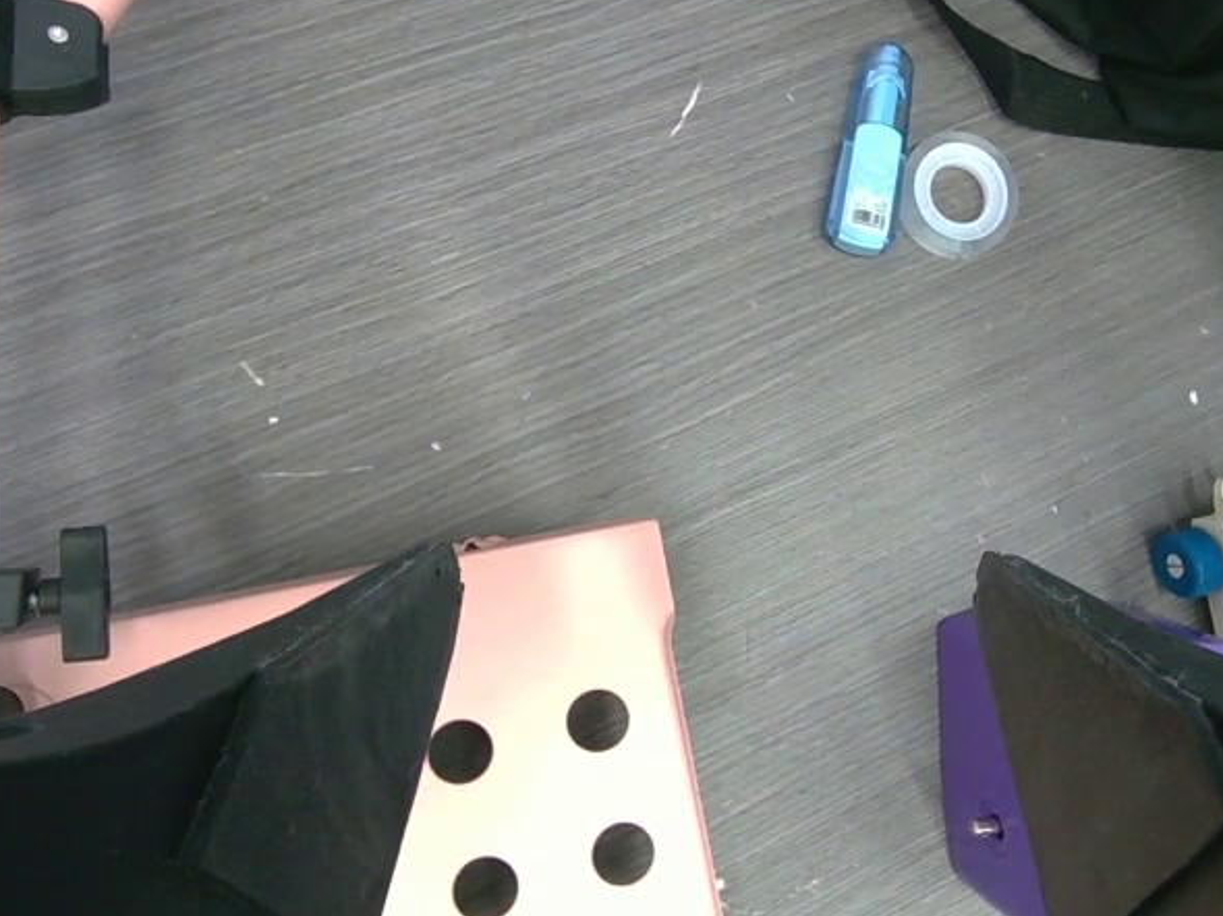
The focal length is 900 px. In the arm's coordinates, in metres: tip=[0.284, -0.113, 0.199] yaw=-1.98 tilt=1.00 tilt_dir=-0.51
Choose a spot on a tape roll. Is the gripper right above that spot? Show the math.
Tape roll: pixel (958, 239)
Going straight down, the gripper lands at: (646, 564)
Gap right in the image: about 0.124 m
Gap up in the image: about 0.128 m
Image right, in the arm's axes = (cos(yaw), sin(yaw)) = (cos(-1.98), sin(-1.98)) = (-0.398, -0.917)
Image up, in the arm's axes = (-sin(yaw), cos(yaw)) = (0.917, -0.398)
Move = gap right * image right + gap up * image up = 0.124 * (-0.398, -0.917) + 0.128 * (0.917, -0.398) = (0.068, -0.165) m
Target = tip + move = (0.284, -0.113) + (0.068, -0.165) = (0.352, -0.278) m
Length of the move = sqrt(0.068^2 + (-0.165)^2) = 0.178 m
Lined up (within 0.02 m)? 0.178 >= 0.02, so no
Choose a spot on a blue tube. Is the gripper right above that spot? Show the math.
Blue tube: pixel (873, 152)
Going straight down, the gripper lands at: (646, 564)
Gap right in the image: about 0.087 m
Gap up in the image: about 0.158 m
Image right, in the arm's axes = (cos(yaw), sin(yaw)) = (cos(-1.98), sin(-1.98)) = (-0.398, -0.917)
Image up, in the arm's axes = (-sin(yaw), cos(yaw)) = (0.917, -0.398)
Move = gap right * image right + gap up * image up = 0.087 * (-0.398, -0.917) + 0.158 * (0.917, -0.398) = (0.110, -0.143) m
Target = tip + move = (0.284, -0.113) + (0.110, -0.143) = (0.394, -0.256) m
Length of the move = sqrt(0.110^2 + (-0.143)^2) = 0.180 m
Lined up (within 0.02 m)? 0.180 >= 0.02, so no
